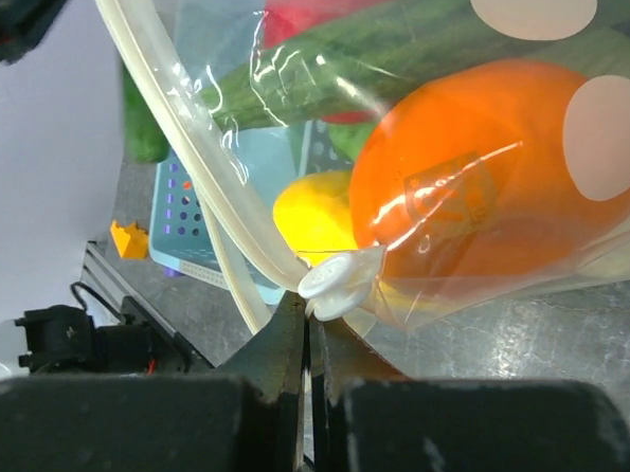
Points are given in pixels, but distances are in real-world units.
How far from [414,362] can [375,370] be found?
0.246m

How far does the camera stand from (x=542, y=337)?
25.4cm

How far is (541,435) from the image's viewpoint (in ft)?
0.103

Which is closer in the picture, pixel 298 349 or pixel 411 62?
pixel 298 349

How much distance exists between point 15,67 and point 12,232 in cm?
25.2

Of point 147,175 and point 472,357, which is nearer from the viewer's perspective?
point 472,357

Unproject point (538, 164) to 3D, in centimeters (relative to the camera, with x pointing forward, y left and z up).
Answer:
(13.3, -6.5, 2.1)

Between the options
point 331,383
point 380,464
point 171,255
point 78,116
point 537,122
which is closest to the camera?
point 380,464

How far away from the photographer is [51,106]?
703 mm

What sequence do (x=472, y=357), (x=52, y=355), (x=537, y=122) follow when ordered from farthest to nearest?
1. (x=52, y=355)
2. (x=472, y=357)
3. (x=537, y=122)

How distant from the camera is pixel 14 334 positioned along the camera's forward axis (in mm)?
468

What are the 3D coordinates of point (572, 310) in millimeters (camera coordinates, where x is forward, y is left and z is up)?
(245, -139, -40)

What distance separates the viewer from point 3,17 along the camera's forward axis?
0.840 ft

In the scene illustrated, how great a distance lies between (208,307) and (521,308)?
341 millimetres

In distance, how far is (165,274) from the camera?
0.587m

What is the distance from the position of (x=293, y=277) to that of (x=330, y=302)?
15 mm

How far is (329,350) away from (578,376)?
0.208 meters

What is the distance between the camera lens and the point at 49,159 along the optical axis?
0.724 meters

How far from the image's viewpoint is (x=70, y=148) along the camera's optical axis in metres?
0.739

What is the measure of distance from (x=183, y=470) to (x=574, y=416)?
28 mm

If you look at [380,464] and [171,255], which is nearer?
[380,464]

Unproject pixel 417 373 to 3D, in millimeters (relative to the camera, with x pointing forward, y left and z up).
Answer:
(310, -70, -93)

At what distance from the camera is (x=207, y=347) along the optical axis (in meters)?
0.502
